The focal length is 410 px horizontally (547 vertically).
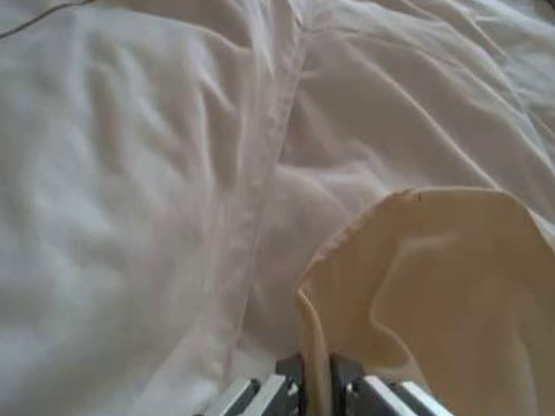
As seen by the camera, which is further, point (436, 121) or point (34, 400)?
point (436, 121)

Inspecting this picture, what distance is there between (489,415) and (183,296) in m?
0.160

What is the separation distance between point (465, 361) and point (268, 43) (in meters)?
0.241

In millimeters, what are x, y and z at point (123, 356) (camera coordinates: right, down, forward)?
(-61, 45, 162)

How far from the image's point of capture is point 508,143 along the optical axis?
37.9 cm

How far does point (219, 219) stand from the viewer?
224 millimetres

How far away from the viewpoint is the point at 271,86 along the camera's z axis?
1.063 ft

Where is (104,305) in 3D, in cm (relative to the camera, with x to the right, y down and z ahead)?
(-7.2, 3.1, 17.0)

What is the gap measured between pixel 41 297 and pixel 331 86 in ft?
0.936

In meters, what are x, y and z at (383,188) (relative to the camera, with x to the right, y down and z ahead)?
(0.079, -0.011, 0.301)

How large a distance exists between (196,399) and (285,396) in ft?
0.126

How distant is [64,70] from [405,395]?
23.1 centimetres

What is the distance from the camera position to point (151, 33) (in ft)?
0.953

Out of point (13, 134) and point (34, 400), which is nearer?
point (34, 400)

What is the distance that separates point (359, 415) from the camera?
0.510 ft

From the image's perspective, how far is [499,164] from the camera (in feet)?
1.175

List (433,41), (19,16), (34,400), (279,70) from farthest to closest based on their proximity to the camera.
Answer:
(433,41) > (279,70) > (19,16) > (34,400)

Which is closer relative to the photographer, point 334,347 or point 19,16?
point 334,347

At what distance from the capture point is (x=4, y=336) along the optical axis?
0.149 meters

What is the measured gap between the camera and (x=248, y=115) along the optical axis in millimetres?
283

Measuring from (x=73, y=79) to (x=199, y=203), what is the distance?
3.82 inches

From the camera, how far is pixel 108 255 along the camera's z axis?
0.605ft

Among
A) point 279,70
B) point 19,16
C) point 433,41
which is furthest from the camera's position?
point 433,41
